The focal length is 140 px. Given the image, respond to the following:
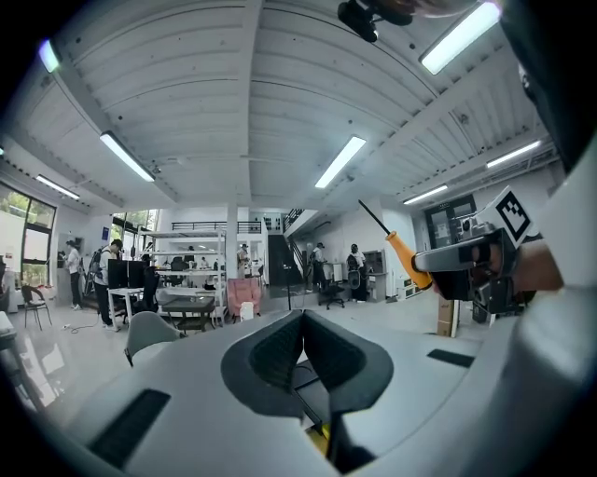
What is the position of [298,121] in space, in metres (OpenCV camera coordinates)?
(-0.044, -1.521, 1.490)

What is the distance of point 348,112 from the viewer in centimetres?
134.0

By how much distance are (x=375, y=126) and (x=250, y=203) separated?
2.982 m

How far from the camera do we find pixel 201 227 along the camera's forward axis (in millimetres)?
6694

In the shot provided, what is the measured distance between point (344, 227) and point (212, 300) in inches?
171.37

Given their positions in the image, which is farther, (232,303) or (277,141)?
(232,303)

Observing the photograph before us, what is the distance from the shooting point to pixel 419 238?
4.174 metres

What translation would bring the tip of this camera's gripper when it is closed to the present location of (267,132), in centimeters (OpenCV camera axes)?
(-48.4, -152.2, 150.9)

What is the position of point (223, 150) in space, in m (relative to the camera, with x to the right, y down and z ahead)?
(-1.215, -1.394, 1.799)

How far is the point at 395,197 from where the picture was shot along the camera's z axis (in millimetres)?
3744

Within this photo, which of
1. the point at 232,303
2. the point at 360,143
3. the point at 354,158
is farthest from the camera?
the point at 232,303

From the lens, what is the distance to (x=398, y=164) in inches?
90.54

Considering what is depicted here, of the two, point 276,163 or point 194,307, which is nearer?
point 194,307

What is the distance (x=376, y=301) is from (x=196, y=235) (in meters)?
4.653

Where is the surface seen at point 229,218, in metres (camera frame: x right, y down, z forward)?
(-1.707, -0.519, 3.060)

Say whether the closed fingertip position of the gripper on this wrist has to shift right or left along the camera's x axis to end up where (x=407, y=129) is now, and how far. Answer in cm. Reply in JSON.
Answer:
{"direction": "right", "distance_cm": 145.8}

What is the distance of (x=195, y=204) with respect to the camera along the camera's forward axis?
2908 mm

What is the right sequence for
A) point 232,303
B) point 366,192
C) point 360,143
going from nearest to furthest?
point 360,143, point 232,303, point 366,192

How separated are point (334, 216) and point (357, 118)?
3.922 metres

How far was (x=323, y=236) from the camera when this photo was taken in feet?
19.112

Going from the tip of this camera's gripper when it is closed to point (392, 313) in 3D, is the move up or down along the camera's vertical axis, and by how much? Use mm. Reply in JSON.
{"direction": "down", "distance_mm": 1422}

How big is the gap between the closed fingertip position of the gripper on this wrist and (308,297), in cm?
366.9

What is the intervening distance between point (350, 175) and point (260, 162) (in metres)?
1.616

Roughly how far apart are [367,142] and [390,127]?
412mm

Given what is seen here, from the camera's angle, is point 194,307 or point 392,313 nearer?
point 194,307

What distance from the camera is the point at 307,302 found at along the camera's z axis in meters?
3.460

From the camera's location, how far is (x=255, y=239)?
22.797ft
